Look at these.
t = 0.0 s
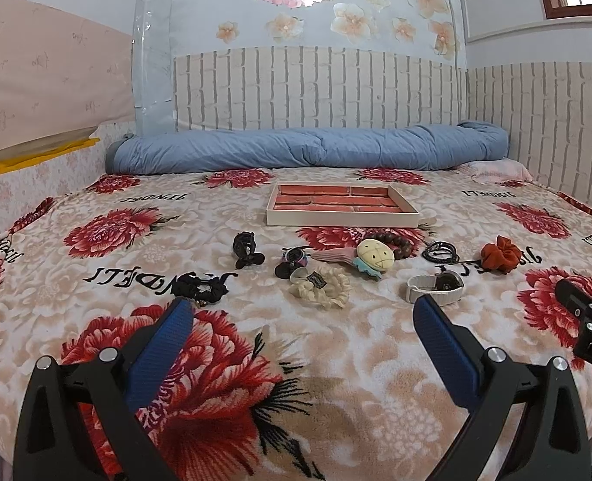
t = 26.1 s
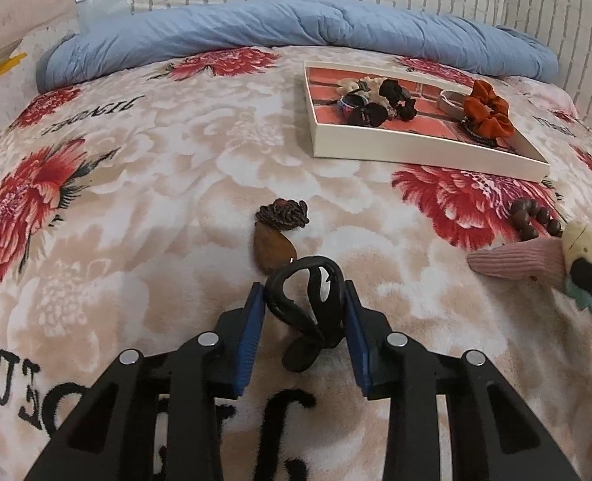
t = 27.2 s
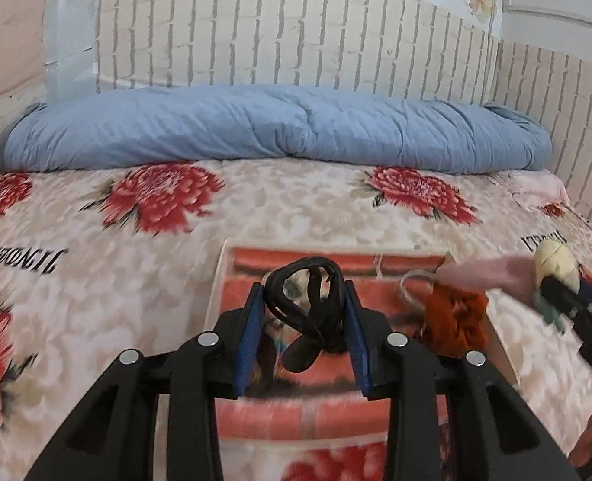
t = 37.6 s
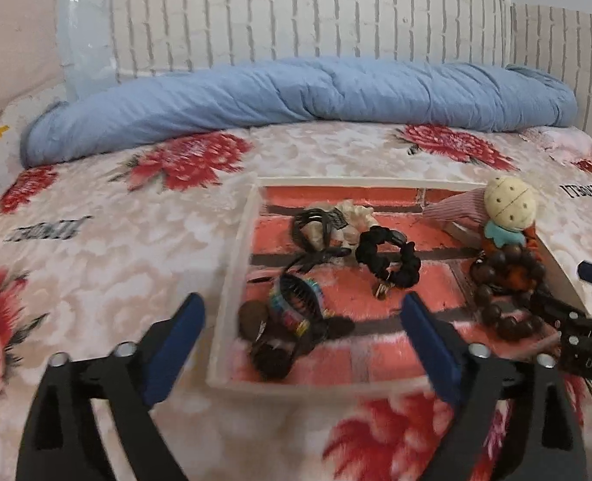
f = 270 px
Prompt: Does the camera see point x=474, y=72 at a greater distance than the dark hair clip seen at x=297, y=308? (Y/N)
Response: Y

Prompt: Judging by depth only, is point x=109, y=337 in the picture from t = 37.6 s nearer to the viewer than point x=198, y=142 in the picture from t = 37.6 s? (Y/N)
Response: Y

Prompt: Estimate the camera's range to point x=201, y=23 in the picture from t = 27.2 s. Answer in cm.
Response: Approximately 67.5 centimeters.

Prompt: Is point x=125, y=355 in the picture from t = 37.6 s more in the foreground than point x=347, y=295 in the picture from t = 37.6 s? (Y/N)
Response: Y

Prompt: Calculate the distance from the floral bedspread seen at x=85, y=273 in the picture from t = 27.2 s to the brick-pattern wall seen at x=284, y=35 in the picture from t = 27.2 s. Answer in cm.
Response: Around 95.8 centimeters.

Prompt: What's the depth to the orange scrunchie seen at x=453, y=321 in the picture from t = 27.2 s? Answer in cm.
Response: It's 24.7 centimeters away.

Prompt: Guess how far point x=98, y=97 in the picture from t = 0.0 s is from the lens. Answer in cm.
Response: I'd estimate 84.8 centimeters.

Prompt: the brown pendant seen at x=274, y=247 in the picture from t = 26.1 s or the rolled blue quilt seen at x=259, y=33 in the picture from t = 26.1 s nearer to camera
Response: The brown pendant is closer.

